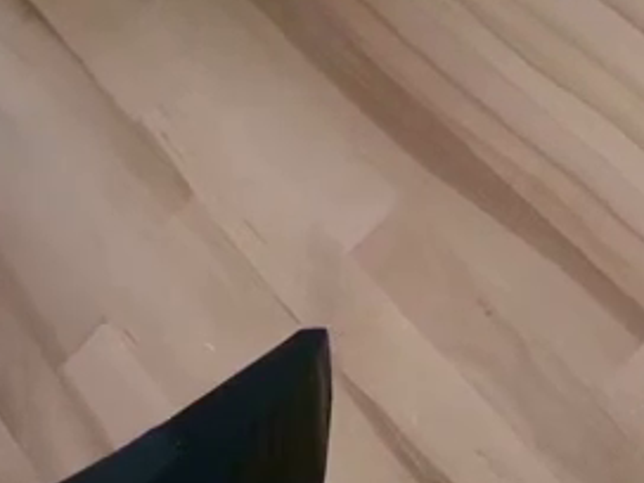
the depth at the surface at (143,36)? In centimetres, please. Just the number. 54.4
distance from camera to the surface at (254,176)? In centimetres, please. Just the number. 48.2
The surface at (642,3) is less than 30 cm from camera, true? Return a boolean. false
I want to know how far the surface at (254,176) is from the surface at (197,370). In centimetres, please. Just the number. 12.1
how far away is the surface at (642,3) from the surface at (380,81)
In centimetres, please. Just the number. 16.0
Taking 40 cm as the threshold, is the surface at (171,15) beyond it from the camera? Return a boolean. true
The surface at (171,15) from the surface at (143,36), distance? In centimetres, please. Just the number. 2.5
